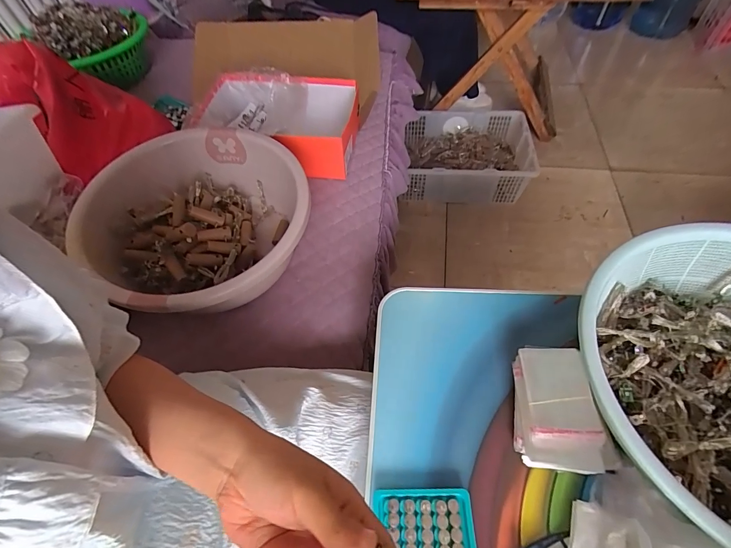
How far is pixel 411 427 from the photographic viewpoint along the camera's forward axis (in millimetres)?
415

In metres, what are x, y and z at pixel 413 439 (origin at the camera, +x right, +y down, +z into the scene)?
(0.055, 0.189, 0.406)

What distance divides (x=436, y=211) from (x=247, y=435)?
3.636 feet

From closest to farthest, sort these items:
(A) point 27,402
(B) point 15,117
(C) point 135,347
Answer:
1. (A) point 27,402
2. (C) point 135,347
3. (B) point 15,117

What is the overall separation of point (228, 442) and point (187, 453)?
43mm

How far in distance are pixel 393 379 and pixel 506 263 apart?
0.836 metres

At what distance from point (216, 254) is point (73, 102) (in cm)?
40.3

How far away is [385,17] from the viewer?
1.153 metres

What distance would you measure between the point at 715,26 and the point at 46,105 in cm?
204.7

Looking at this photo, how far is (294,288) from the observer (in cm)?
58.7

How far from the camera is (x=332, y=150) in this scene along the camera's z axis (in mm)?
632

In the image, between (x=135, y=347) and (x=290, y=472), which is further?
(x=135, y=347)

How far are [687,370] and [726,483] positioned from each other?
10.3 centimetres

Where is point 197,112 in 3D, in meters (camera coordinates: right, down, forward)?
(-0.321, -0.310, 0.681)

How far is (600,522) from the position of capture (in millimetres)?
330

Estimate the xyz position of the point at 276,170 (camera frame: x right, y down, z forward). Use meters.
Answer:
(-0.158, -0.183, 0.630)

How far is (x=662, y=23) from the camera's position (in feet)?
4.665

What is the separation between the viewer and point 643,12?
141.5 centimetres

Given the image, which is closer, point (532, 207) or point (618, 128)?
point (532, 207)

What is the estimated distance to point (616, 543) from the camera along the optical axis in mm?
312

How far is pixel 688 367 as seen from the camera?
0.370m

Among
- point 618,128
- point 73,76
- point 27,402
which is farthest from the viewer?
point 618,128

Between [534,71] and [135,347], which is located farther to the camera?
[534,71]
